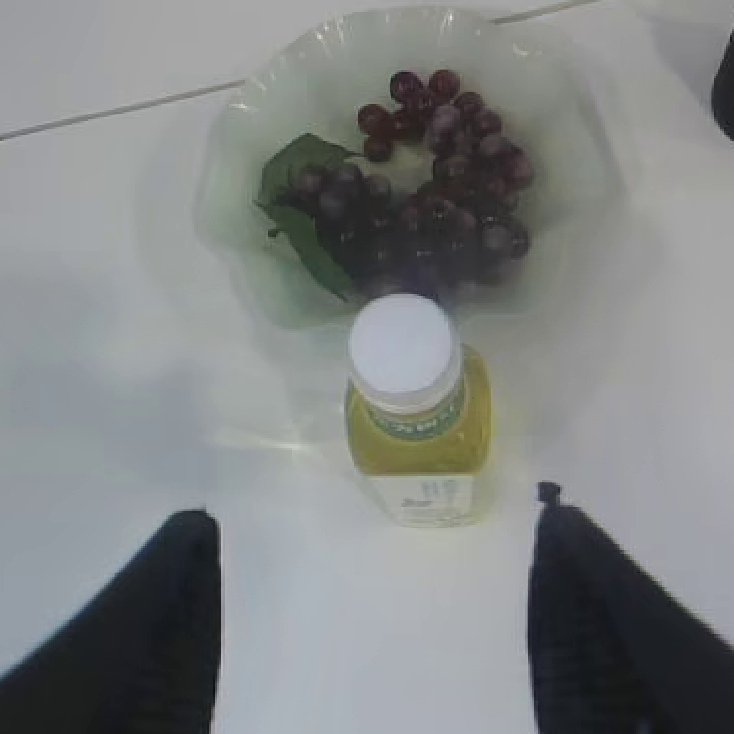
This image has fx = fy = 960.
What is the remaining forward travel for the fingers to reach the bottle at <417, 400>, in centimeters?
20.3 centimetres
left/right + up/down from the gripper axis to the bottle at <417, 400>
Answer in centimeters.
right: 1.8 centimetres, then down: 7.2 centimetres
